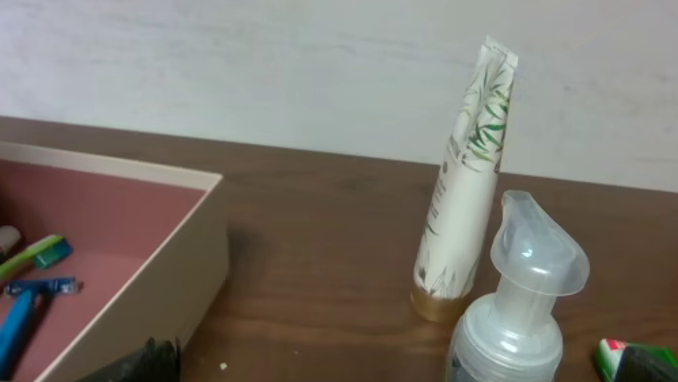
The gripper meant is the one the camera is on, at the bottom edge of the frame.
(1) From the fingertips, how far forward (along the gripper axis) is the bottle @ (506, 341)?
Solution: 60 mm.
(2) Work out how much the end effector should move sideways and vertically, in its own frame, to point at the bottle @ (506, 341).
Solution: Right 41 mm; down 40 mm.
